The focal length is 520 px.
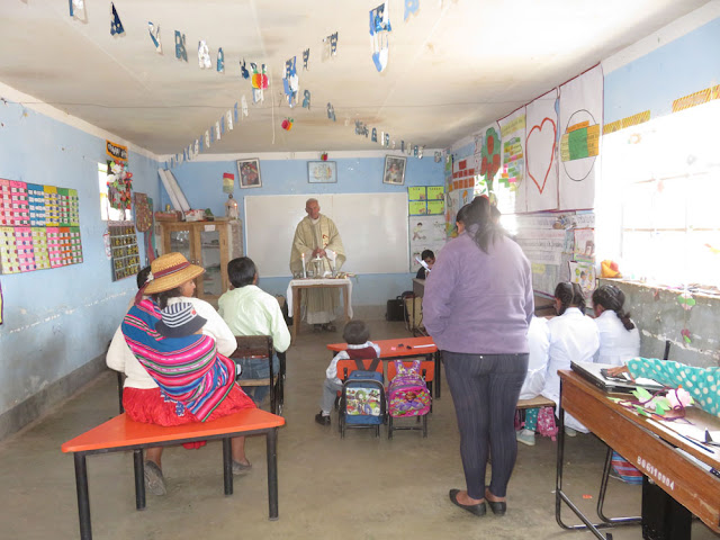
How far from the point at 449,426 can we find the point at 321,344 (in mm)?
2838

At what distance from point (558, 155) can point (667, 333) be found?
6.04ft

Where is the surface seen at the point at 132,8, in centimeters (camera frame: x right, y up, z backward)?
(-114, 131, -258)

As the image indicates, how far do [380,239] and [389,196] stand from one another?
26.5 inches

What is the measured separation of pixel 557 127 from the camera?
14.3 ft

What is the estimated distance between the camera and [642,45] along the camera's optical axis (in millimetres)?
3242

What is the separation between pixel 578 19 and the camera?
2893 millimetres

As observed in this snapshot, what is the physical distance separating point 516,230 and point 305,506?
3.68 metres

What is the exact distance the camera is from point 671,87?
302 cm

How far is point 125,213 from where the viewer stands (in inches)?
242

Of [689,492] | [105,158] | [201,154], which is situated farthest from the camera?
[201,154]

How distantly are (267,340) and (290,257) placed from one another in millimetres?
4224

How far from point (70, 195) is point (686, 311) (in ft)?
16.1

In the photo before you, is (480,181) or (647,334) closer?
(647,334)

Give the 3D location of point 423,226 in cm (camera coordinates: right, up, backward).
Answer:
(99, 67, -806)

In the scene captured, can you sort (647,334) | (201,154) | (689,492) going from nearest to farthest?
(689,492), (647,334), (201,154)

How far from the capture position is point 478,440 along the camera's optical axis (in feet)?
7.72

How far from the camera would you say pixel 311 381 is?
477cm

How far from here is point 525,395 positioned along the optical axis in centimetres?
307

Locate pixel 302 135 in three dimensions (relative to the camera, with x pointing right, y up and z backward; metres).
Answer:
(-0.72, 1.67, -6.45)

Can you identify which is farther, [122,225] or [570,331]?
[122,225]

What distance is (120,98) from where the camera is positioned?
14.2ft

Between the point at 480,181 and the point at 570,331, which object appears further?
the point at 480,181
